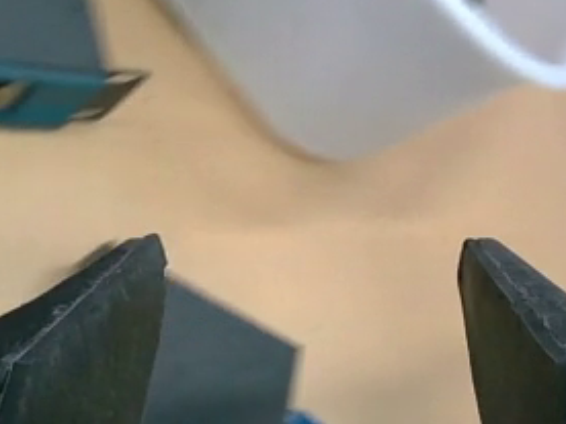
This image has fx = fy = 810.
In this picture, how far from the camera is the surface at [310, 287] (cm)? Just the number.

40.5

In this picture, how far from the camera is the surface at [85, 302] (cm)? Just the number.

11.1

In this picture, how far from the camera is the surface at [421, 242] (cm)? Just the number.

47.7

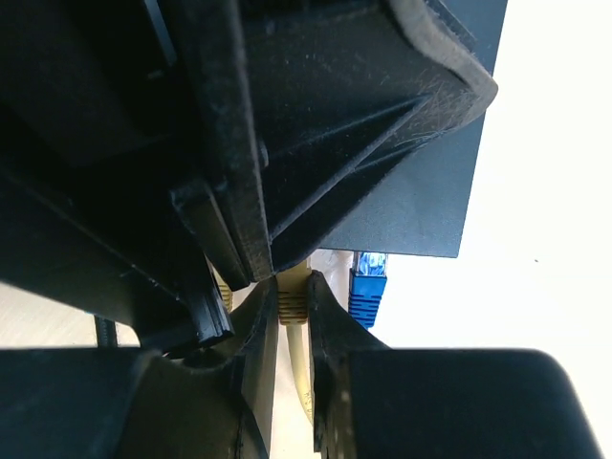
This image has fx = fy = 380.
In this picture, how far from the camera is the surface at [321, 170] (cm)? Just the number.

7.8

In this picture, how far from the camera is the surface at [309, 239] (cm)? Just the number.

9.3

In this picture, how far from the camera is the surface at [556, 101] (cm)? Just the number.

15.1

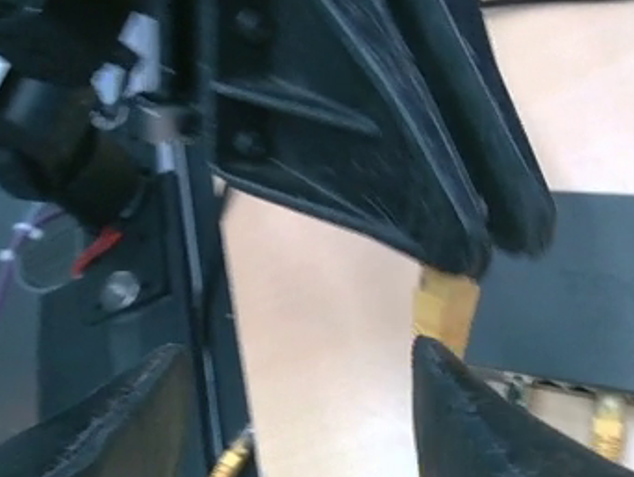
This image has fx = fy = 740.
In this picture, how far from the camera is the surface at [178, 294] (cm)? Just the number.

48.7

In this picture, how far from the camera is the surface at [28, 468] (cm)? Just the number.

8.2

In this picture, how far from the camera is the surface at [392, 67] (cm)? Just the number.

15.1

